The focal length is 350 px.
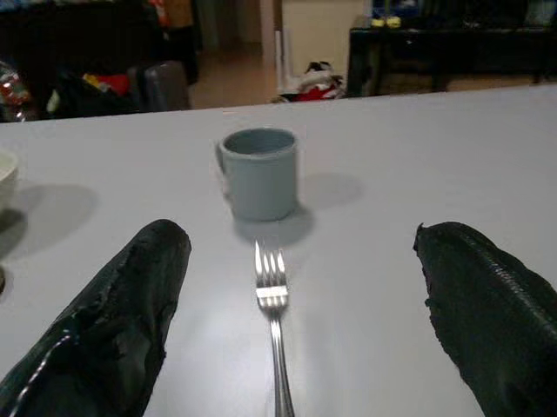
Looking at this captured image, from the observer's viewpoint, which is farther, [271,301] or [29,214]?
[29,214]

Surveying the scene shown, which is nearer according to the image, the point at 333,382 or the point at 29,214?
the point at 333,382

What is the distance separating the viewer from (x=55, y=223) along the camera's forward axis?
388mm

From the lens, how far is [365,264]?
0.311 meters

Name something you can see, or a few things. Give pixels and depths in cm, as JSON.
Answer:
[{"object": "grey mug", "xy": [258, 172], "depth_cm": 33.7}, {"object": "fork", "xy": [274, 334], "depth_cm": 25.1}]

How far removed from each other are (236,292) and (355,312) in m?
0.096

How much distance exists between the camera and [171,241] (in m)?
0.090

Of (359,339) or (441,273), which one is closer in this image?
(441,273)

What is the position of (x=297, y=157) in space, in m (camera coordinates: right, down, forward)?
(0.019, -0.050, 0.361)

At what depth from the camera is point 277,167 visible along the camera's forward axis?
339mm

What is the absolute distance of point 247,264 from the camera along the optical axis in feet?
1.045

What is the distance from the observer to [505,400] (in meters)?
0.067

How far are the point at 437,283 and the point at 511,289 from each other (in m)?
0.025

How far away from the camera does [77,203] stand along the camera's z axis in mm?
422

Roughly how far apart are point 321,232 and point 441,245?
267mm

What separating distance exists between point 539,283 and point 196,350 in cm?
22.6

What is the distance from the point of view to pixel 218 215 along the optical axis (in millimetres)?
387

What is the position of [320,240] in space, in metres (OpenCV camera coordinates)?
(0.041, 0.033, 0.343)
